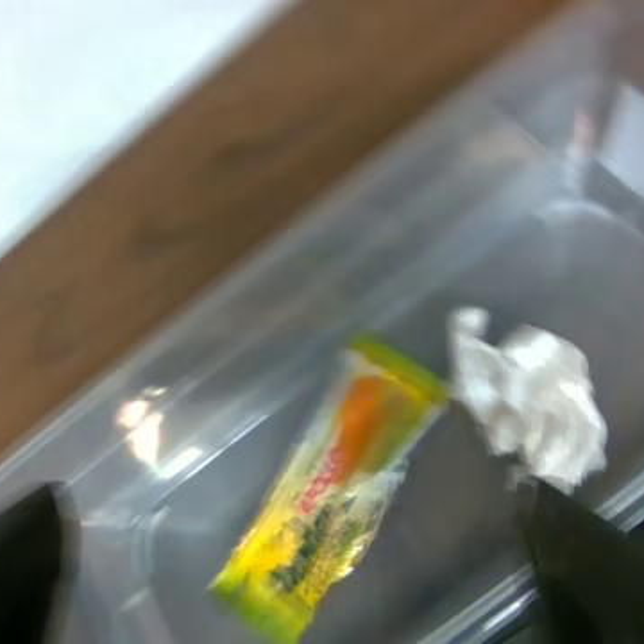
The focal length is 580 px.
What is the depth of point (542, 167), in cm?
26.4
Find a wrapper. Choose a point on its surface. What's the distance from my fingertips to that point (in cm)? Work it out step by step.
Where the fingertips would meet: at (281, 532), depth ≈ 9.5 cm
Wrapper: at (301, 548), depth ≈ 24.5 cm
Ahead = object depth - fingertip depth = 24.5 - 9.5 = 15.0 cm
Right of the fingertips ≈ 0.8 cm
Down from the fingertips ≈ 6.2 cm
Distance = sqrt(ahead^2 + right^2 + down^2) = sqrt(15.0^2 + 0.8^2 + 6.2^2) = 16.3 cm
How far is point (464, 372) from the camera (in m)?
0.221
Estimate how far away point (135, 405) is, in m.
0.232
